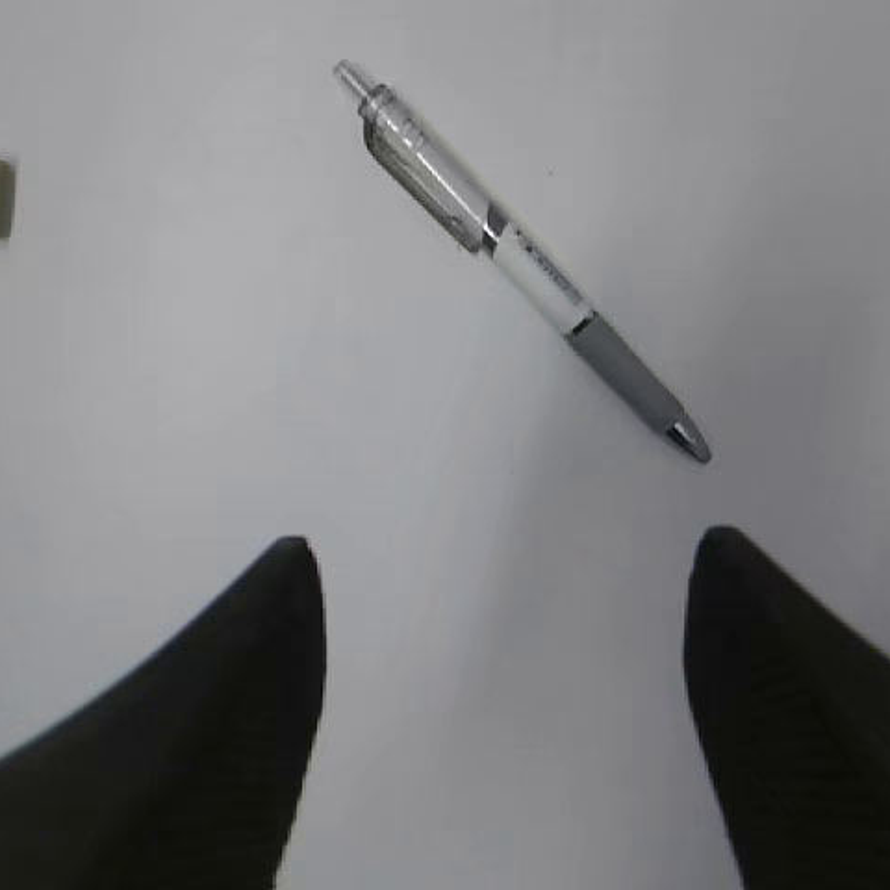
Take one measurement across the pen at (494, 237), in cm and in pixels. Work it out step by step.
Real size ≈ 14.8 cm
Edges: (334, 72), (709, 458)
Size in pixels = √((709 - 334)² + (458 - 72)²) = 538 px
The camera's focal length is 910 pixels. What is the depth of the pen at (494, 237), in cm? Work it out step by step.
Depth = focal length × real size / size in pixels = 910 × 14.8 / 538 = 25.0 cm
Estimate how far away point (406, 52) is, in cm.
24.3
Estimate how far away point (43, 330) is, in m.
0.250
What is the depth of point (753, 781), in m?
0.096
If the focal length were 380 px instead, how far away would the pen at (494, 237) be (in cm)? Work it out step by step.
Depth = focal length × real size / size in pixels = 380 × 14.8 / 538 = 10.5 cm
